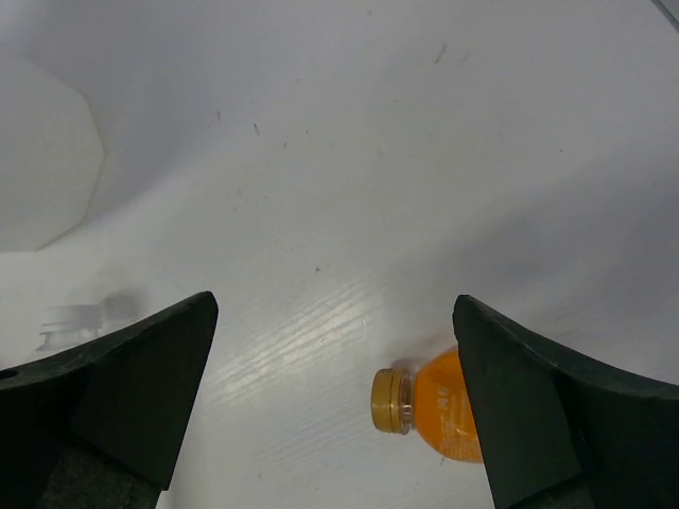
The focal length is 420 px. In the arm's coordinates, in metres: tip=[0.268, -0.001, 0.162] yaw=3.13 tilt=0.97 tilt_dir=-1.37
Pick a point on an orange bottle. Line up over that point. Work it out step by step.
Orange bottle: at (441, 403)
Spot straight below the gripper: (403, 294)
Offset right in the image ≈ 0.030 m
Offset up in the image ≈ -0.059 m
Image right, in the arm's axes = (cos(yaw), sin(yaw)) = (cos(3.13), sin(3.13)) = (-1.000, 0.012)
Image up, in the arm's axes = (-sin(yaw), cos(yaw)) = (-0.012, -1.000)
Move = offset right × image right + offset up × image up = 0.030 × (-1.000, 0.012) + (-0.059) × (-0.012, -1.000) = (-0.029, 0.059) m
Target = tip + move = (0.268, -0.001) + (-0.029, 0.059) = (0.239, 0.058) m
Distance to move = √((-0.029)² + 0.059²) = 0.066 m
Already lined up (within 0.02 m)? 0.066 ≥ 0.02, so no
